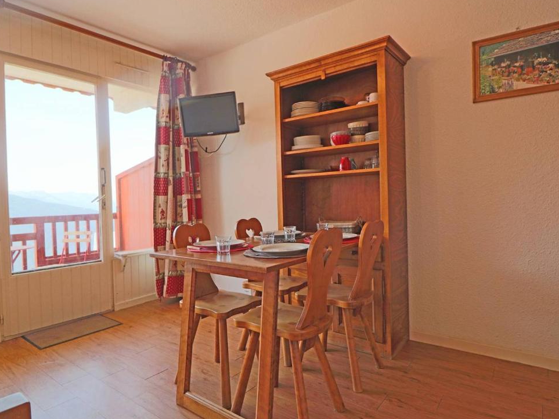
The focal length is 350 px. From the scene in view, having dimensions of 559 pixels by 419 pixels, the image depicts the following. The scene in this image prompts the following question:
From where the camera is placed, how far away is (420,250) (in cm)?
248

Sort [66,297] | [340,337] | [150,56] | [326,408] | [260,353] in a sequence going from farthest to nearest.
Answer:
[150,56], [66,297], [340,337], [326,408], [260,353]

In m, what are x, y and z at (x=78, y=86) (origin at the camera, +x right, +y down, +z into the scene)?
(-1.81, -1.11, 3.18)

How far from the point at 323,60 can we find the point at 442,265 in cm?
165

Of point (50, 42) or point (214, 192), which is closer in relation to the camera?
point (50, 42)

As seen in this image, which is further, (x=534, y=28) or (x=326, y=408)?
(x=534, y=28)

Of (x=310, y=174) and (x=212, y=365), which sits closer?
(x=212, y=365)

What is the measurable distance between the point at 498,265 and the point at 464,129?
0.90m

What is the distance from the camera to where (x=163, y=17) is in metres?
2.94

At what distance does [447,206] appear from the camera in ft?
7.78

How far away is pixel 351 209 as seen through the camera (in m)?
2.75

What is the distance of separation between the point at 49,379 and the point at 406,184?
8.56ft

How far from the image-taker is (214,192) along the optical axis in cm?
377

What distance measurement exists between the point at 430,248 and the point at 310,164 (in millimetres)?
1164

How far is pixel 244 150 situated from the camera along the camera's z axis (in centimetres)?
350

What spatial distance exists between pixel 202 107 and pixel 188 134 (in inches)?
11.3

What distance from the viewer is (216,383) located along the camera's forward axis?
196 centimetres

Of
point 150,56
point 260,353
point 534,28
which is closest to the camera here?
point 260,353

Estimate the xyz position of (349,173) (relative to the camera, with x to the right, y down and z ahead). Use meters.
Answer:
(0.49, -0.25, 2.45)

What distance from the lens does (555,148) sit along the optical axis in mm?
2027

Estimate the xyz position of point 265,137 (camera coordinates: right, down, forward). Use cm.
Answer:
(-13, -68, 334)

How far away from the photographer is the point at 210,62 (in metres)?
3.79

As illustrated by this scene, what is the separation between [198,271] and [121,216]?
84.1 inches
